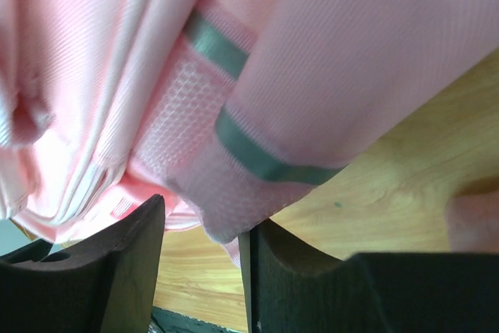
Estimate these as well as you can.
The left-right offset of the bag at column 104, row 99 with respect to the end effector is 3.4 centimetres left.
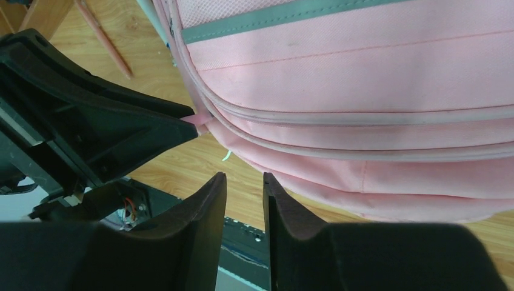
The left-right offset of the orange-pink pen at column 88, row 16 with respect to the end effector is 24.2 centimetres left.
